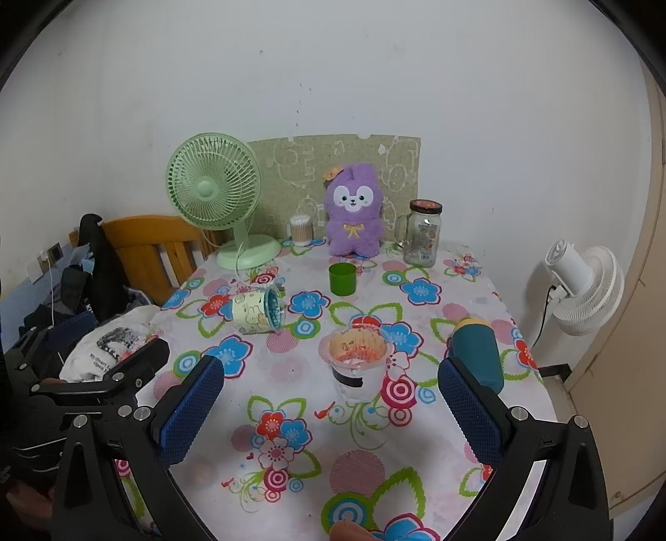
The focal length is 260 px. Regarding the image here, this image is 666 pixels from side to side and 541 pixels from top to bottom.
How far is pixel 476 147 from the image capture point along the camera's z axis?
509mm

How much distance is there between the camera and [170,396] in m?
0.074

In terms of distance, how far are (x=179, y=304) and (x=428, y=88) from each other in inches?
29.83

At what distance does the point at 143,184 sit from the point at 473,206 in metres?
1.032

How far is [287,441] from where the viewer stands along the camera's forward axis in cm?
25.1

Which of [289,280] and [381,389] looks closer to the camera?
[381,389]

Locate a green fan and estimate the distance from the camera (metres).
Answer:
[214, 187], 0.436 metres

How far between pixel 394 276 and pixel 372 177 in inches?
9.54

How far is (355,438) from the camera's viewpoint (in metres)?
0.252

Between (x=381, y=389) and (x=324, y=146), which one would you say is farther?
(x=324, y=146)

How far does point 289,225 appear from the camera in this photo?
678 mm

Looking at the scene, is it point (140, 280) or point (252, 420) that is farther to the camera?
point (140, 280)

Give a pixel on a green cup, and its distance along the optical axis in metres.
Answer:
(342,279), 0.460 metres

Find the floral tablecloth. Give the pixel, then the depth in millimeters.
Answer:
[291,420], 275 millimeters

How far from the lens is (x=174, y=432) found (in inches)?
2.46

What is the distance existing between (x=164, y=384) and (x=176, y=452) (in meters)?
0.334

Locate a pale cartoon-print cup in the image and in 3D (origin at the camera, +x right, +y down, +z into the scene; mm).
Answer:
[258,312], at (-107, 41, 367)

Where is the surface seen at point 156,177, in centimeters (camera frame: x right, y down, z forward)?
(-56.2, -34.8, 63.3)

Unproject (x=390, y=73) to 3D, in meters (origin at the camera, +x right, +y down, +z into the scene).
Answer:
(0.141, -0.502, 0.439)

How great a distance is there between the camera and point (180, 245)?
2.392ft

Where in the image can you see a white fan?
(583, 283)

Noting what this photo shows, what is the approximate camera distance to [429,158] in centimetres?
55.0

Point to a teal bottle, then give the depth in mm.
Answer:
[477,352], 278 mm
